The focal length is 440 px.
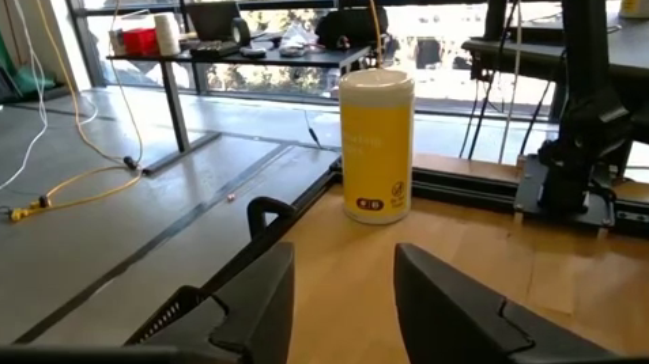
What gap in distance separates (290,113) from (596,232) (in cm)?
321.5

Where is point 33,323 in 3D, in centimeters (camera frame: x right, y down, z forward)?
(-114.8, 56.1, 165.8)

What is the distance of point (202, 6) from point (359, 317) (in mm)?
2550

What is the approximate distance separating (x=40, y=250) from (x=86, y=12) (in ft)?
10.197

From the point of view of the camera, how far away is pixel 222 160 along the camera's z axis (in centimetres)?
296.5

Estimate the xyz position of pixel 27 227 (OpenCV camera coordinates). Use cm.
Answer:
(-161.8, 24.9, 230.0)

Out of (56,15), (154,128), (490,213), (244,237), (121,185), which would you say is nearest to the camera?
(490,213)

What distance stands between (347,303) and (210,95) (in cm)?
403.4

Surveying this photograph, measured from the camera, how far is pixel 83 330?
1.618 metres

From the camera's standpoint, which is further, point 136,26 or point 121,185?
point 121,185

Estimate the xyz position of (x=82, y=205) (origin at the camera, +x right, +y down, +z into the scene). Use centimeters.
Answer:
(-141.7, 14.0, 249.1)

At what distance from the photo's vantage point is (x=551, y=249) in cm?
60.3

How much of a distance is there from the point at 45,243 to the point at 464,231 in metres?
2.233

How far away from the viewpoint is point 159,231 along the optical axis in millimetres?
2217

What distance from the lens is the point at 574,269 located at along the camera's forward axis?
56.2cm

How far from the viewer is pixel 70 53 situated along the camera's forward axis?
4303 mm

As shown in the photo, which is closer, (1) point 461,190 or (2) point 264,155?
(1) point 461,190

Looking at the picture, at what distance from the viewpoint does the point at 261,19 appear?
3559 millimetres

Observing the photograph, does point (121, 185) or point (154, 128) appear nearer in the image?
point (121, 185)

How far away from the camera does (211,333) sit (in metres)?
0.061

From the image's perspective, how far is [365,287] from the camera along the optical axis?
21.71 inches

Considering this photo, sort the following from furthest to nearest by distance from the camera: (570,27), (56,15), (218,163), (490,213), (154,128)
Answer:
(56,15) → (154,128) → (218,163) → (490,213) → (570,27)

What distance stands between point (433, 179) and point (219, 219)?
1.713m
